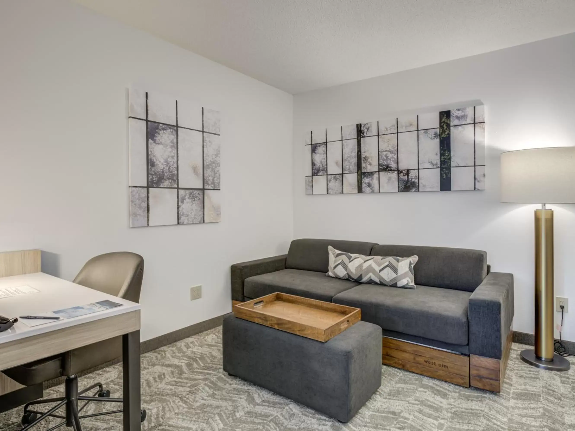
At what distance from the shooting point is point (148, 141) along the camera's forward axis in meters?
2.71

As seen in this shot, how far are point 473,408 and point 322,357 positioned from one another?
3.07 ft

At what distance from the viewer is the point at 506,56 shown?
117 inches

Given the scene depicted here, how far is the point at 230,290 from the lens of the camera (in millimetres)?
3490

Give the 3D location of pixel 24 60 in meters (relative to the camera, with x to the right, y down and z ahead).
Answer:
(-1.59, -0.94, 2.08)

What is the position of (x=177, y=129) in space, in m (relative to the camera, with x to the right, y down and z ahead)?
(-0.93, -0.73, 2.92)

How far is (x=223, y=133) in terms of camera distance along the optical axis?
340 centimetres

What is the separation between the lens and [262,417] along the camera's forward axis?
191 centimetres

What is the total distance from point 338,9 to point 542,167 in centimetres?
177

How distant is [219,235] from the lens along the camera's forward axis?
335 centimetres

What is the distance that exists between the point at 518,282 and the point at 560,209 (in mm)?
676

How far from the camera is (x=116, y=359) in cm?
245

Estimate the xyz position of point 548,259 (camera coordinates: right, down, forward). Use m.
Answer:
(1.90, 0.32, 2.56)

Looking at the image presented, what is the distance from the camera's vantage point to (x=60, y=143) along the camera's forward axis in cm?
225

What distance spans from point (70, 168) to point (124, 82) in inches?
30.5

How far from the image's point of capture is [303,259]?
3716 millimetres

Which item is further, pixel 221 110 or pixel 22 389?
pixel 221 110

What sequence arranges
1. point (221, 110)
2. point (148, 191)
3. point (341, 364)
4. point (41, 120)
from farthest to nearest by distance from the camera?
point (221, 110) → point (148, 191) → point (41, 120) → point (341, 364)

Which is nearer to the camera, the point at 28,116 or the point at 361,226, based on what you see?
the point at 28,116

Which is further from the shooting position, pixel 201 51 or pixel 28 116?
pixel 201 51

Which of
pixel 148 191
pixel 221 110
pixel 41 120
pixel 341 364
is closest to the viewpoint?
pixel 341 364

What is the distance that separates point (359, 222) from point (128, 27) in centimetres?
273

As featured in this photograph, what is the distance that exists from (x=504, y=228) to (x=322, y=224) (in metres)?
1.79
